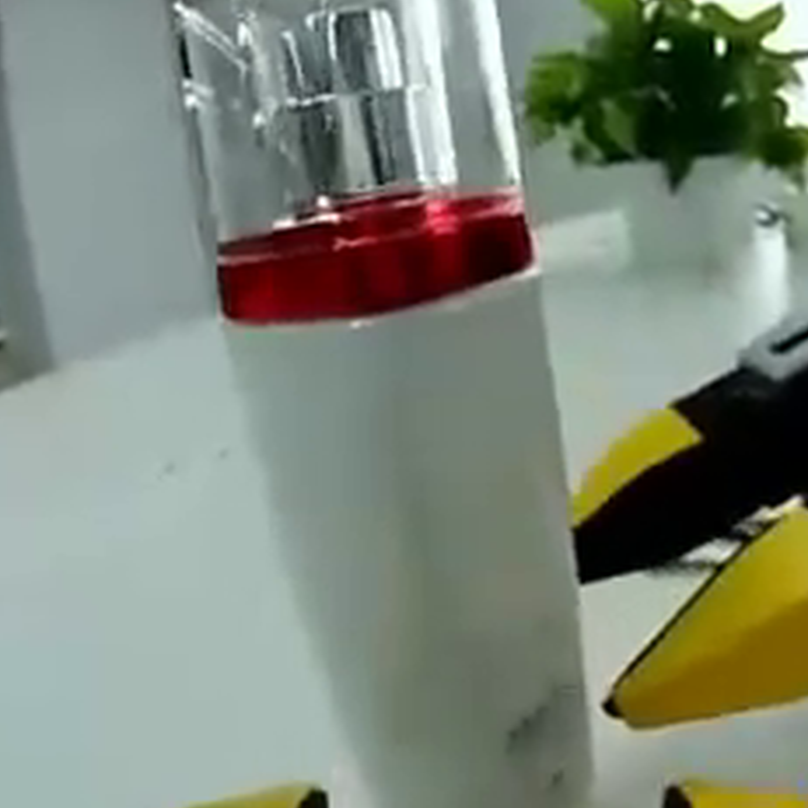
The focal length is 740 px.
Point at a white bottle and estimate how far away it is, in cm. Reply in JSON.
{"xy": [358, 148], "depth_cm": 8.6}
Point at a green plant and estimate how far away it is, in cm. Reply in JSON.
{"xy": [676, 78], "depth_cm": 71.9}
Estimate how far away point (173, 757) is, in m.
0.180
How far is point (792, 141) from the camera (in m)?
0.747
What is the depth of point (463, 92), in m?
0.091
